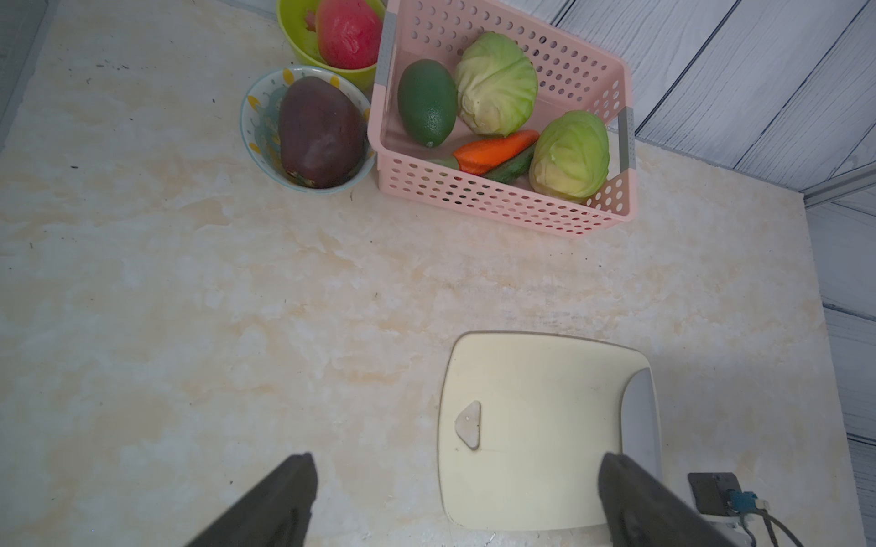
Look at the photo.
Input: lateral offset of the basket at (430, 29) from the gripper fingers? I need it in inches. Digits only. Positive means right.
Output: -0.6
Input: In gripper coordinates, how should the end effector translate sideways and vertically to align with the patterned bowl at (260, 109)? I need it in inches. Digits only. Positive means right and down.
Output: (-6.6, -3.7)
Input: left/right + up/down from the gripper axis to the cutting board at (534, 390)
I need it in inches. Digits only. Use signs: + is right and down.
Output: (+4.1, +6.9)
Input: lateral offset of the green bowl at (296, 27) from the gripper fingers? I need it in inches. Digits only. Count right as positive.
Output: -6.2
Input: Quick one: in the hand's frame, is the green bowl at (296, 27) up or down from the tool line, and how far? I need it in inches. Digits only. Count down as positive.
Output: -6.6
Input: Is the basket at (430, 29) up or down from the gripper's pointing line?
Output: up
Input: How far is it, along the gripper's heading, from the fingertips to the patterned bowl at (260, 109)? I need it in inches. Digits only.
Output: 10.1
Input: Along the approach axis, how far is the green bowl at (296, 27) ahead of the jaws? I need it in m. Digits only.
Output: 0.343
